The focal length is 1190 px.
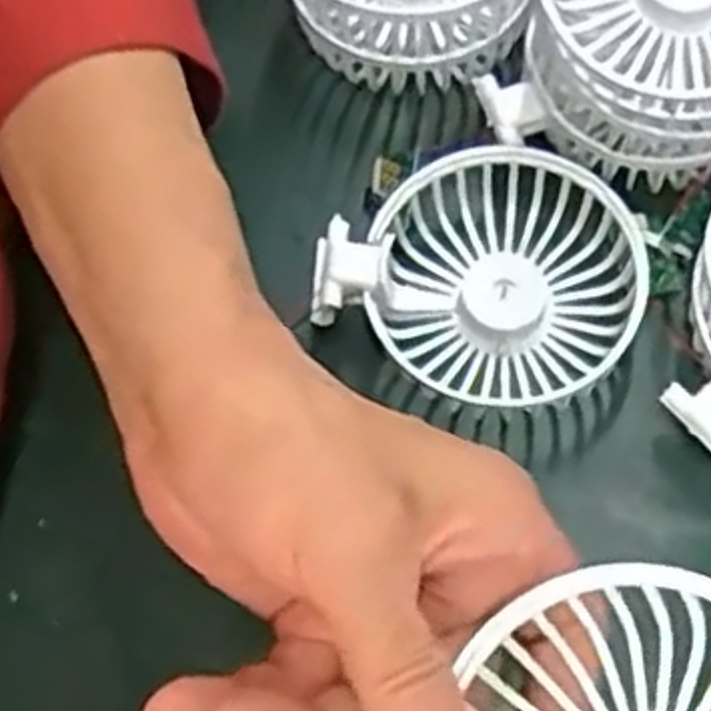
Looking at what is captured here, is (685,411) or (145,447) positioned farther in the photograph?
(685,411)

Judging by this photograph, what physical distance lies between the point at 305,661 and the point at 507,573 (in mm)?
57

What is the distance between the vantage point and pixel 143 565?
0.390m

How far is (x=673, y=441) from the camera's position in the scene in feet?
1.246

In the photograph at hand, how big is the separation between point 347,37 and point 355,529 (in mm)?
207

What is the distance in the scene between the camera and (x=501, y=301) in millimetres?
384

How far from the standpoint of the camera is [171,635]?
1.257ft

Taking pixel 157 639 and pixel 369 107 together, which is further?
pixel 369 107

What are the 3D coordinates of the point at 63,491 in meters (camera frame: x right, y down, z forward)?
(-0.094, 0.044, 0.393)

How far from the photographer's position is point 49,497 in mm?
391

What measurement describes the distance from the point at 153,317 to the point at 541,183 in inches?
6.35

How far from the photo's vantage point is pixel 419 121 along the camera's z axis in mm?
438

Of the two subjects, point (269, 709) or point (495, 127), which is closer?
point (269, 709)

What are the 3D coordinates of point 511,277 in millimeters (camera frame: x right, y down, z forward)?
(52, -26, 390)

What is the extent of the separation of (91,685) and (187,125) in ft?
0.570

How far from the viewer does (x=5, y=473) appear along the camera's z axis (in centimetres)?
39.0

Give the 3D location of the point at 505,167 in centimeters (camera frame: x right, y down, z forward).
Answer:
(5.1, -6.3, 39.7)

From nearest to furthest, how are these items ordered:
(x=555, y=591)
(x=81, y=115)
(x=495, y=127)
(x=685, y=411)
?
1. (x=555, y=591)
2. (x=81, y=115)
3. (x=685, y=411)
4. (x=495, y=127)

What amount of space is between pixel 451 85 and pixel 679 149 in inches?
3.69

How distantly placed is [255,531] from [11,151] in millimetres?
140

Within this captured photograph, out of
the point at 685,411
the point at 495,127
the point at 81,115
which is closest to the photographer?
the point at 81,115

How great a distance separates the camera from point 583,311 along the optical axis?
397 mm

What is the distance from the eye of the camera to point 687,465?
1.234 ft
